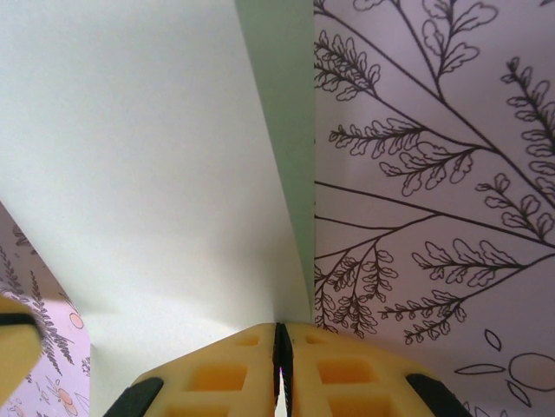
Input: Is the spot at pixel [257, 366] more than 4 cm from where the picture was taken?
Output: Yes
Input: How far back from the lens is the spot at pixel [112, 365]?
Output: 14.3 cm
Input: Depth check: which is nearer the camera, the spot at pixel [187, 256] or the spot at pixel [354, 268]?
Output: The spot at pixel [354, 268]
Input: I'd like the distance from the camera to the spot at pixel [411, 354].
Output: 7.7 cm
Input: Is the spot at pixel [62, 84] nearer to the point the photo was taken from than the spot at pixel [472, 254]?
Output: No
